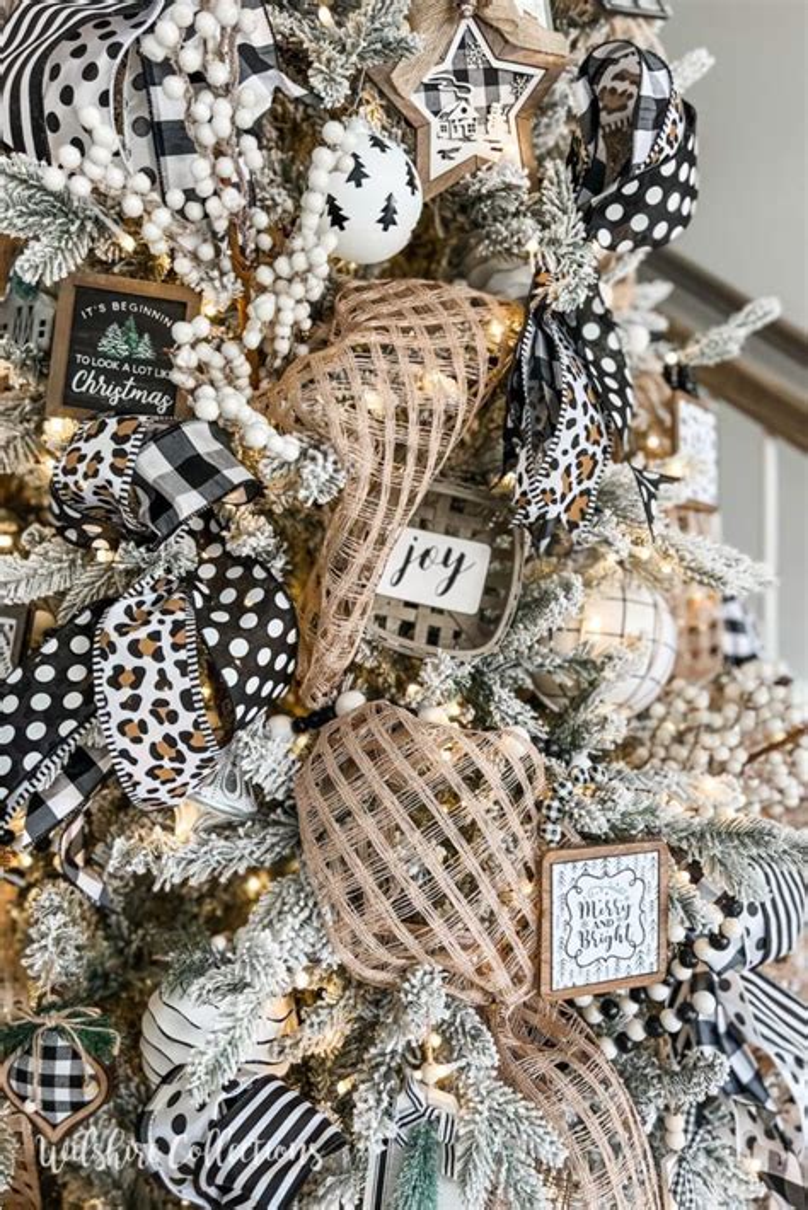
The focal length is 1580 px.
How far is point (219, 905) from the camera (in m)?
1.462
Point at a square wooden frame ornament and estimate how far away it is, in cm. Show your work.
Pixel: (606, 905)
Edge pixels: (570, 999), (633, 842)
Size in the image = sqrt((633 - 570)^2 + (999 - 842)^2) = 169 px
True size ≈ 13.0 cm
Depth = focal length * true size / size in the image = 1580 * 13.0 / 169 = 121.5 cm
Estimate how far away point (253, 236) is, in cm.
119.2
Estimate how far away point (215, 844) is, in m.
1.241
